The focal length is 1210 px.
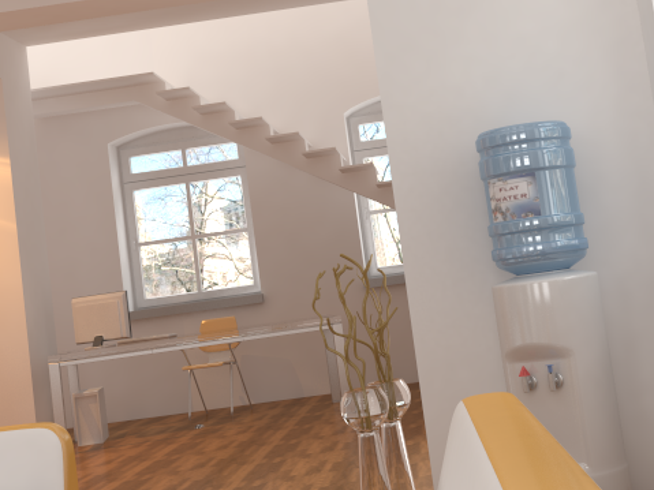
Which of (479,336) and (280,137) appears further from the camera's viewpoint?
(280,137)

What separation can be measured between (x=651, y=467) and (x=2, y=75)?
22.0ft

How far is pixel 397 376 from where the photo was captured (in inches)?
449

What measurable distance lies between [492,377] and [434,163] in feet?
2.98

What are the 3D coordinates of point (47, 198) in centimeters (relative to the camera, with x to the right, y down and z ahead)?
(-268, -45, 1174)

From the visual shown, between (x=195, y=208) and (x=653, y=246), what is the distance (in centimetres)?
926

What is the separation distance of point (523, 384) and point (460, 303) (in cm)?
54

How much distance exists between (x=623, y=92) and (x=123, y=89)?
270 inches

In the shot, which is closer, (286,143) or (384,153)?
(286,143)

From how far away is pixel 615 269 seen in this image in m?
4.94

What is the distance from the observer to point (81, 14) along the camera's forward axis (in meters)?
8.05

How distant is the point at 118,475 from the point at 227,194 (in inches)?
248

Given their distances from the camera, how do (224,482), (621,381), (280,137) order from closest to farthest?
(621,381) < (224,482) < (280,137)

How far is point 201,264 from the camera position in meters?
13.7

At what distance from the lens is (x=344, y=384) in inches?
373

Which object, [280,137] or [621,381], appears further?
[280,137]

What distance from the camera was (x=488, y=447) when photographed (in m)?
2.18

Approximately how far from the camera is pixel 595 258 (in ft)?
16.2

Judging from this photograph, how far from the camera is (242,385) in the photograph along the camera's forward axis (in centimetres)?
1152

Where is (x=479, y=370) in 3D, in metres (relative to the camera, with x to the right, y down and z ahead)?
(0.63, 0.51, 4.98)

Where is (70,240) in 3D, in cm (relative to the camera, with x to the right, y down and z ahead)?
(-245, -5, 1172)

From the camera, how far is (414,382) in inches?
447

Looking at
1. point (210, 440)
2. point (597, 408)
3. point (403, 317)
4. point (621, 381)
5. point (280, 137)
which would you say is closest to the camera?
point (597, 408)
